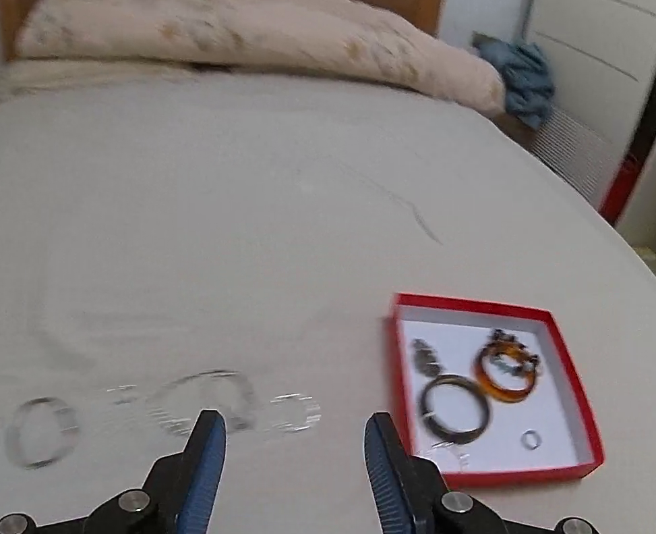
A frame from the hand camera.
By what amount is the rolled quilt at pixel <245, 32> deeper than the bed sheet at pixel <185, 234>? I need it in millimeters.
550 millimetres
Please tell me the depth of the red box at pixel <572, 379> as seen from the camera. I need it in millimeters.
380 millimetres
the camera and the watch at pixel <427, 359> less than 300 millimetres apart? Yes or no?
no
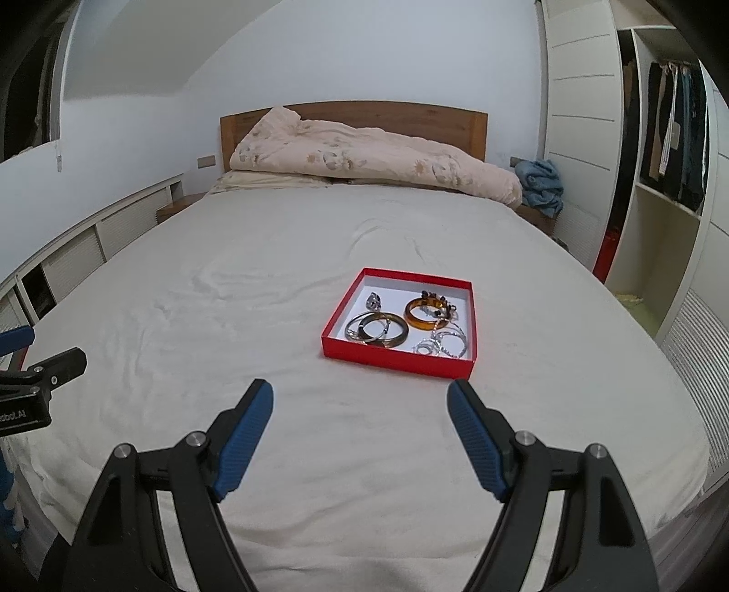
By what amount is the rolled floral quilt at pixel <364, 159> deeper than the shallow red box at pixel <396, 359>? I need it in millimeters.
918 millimetres
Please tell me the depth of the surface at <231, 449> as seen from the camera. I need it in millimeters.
72 millimetres
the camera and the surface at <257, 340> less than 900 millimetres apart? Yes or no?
yes
